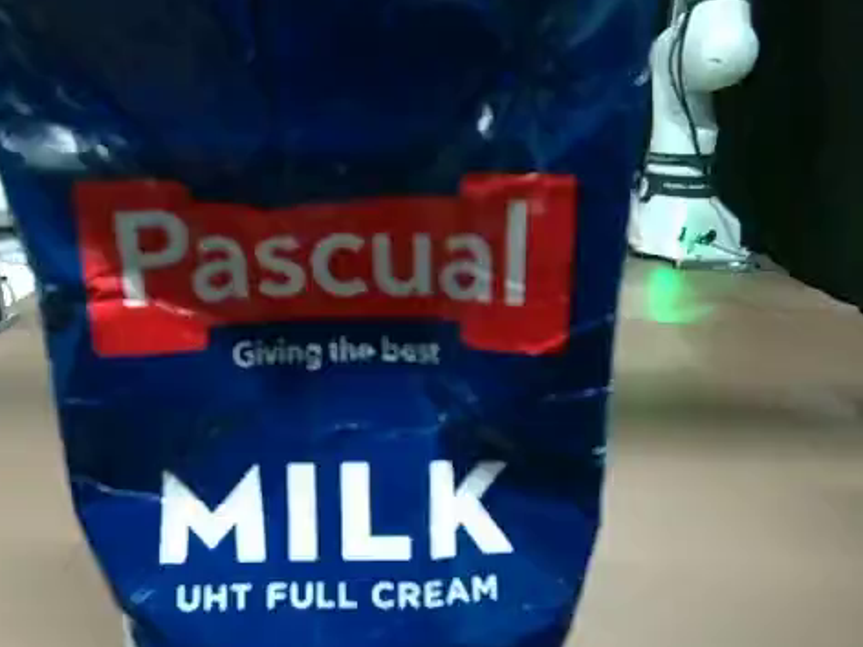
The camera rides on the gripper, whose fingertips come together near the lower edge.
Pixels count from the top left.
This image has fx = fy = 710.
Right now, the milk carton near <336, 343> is 3.9 inches from the gripper tips.
